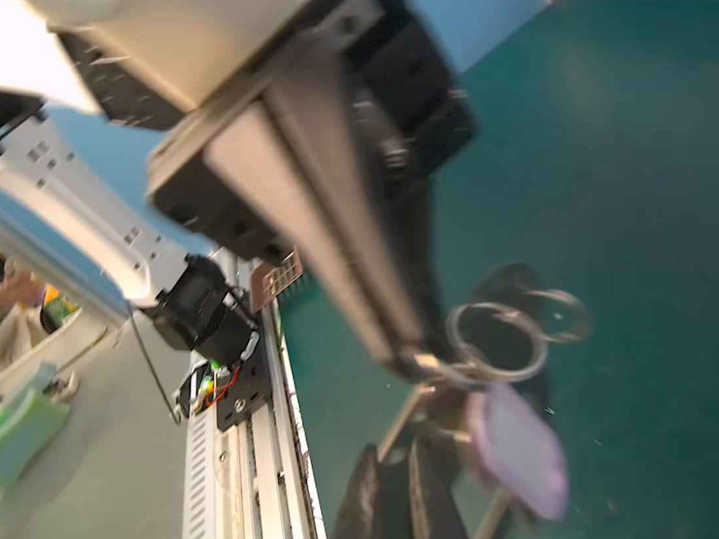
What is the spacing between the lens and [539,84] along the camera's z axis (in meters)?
0.62

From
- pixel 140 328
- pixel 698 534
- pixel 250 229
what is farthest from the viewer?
pixel 140 328

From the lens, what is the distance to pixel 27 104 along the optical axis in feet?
1.23

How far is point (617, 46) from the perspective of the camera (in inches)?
22.59

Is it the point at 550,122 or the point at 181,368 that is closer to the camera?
the point at 550,122

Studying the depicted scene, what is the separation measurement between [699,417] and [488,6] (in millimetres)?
722

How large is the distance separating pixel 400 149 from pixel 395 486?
3.71 inches

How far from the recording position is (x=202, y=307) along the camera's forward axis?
0.53 metres

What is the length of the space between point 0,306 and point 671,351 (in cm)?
144.7

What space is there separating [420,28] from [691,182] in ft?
1.28

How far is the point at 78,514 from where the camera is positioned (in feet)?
1.96

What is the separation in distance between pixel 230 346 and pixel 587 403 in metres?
0.41

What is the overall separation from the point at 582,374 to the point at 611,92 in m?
0.37

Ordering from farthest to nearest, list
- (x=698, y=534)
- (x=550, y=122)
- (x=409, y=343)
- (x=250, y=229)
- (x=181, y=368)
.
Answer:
(x=181, y=368) → (x=550, y=122) → (x=698, y=534) → (x=250, y=229) → (x=409, y=343)

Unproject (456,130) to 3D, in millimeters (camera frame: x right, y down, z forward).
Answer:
(34, -46, 148)

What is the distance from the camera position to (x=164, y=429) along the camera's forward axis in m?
0.61

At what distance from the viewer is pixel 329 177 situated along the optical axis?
0.351 ft

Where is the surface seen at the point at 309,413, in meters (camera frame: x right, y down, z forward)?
(-0.049, 0.136, 0.485)

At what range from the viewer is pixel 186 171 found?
0.14 metres

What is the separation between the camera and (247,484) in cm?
47.4

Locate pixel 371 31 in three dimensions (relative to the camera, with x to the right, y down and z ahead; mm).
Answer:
(4, -70, 132)

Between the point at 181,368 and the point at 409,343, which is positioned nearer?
the point at 409,343
